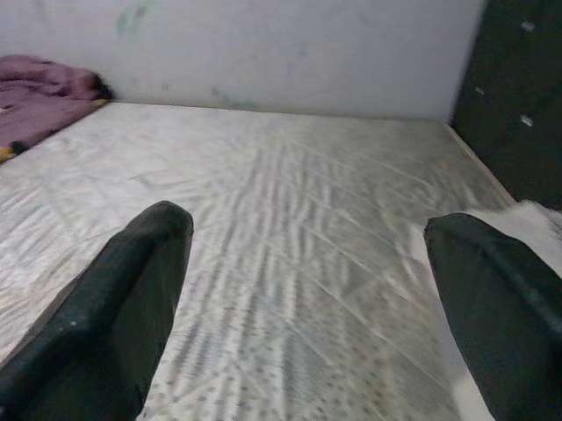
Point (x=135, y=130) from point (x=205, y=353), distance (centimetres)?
~84.3 centimetres.
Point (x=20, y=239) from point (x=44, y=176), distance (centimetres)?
~25.3 centimetres.
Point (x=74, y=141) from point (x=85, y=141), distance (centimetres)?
~3.3 centimetres.
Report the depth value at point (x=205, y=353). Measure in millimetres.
~488 millimetres.
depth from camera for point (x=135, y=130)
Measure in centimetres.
~111.5 centimetres.
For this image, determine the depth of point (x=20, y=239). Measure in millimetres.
~676 millimetres.
